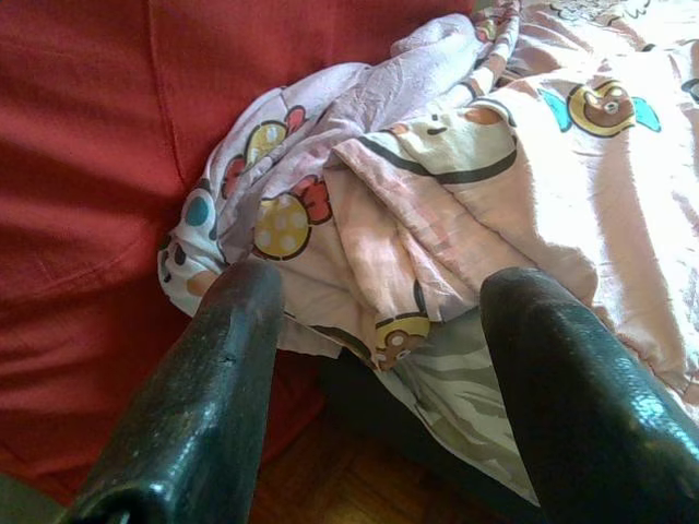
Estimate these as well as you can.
- How far is pixel 594,151 from me, looking through this camera?
- 40.7 cm
- which of pixel 607,269 and pixel 235,246 does the camera see from farther away
- pixel 235,246
- Would you say pixel 471,255 lies more than 16 cm from where the camera is?
- yes
- At what distance from the camera does pixel 436,420 appear?
- 47.4 cm
- From this vantage point, how far off is pixel 303,258?
- 40.0 cm
- Estimate the camera's range to pixel 449,419.
- 45.1 cm
- How far does pixel 449,419 sit from pixel 436,420?
- 2.6 cm
- Estimate, in the real 3D scene, the distance from pixel 235,246 to pixel 594,151.
- 35.3 cm
